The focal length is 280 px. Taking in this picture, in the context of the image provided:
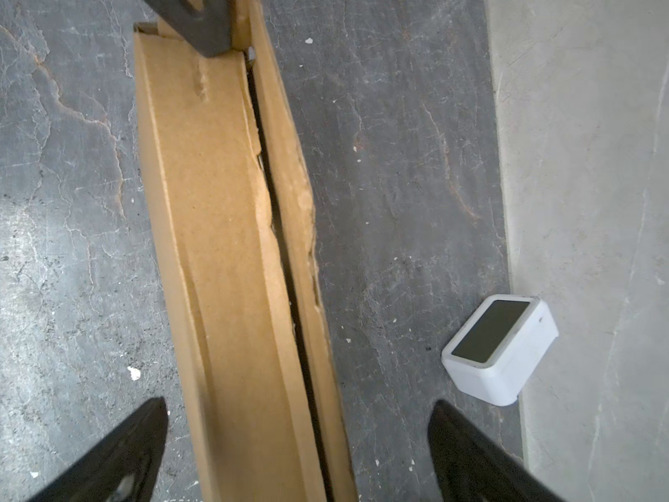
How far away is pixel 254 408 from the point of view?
0.113 metres

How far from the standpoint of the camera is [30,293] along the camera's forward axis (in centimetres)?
19.5

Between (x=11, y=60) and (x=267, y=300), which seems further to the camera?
(x=11, y=60)

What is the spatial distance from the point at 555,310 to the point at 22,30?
684 millimetres

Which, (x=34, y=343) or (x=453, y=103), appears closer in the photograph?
(x=34, y=343)

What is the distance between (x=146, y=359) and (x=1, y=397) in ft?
0.328

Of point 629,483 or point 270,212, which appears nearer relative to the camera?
point 270,212

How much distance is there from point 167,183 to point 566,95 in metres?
0.550

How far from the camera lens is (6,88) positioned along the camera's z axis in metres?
0.196

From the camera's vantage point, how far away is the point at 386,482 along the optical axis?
0.342 m

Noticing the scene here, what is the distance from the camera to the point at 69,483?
2.11 inches

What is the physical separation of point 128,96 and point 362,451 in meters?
0.424

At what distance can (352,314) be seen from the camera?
0.336 m

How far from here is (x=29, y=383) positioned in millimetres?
191

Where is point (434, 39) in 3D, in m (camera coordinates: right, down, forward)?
(0.143, -0.293, 0.439)

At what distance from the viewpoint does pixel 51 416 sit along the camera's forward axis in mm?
196

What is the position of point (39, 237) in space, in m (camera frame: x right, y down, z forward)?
(-0.240, -0.010, 0.200)

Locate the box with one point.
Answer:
(215, 217)
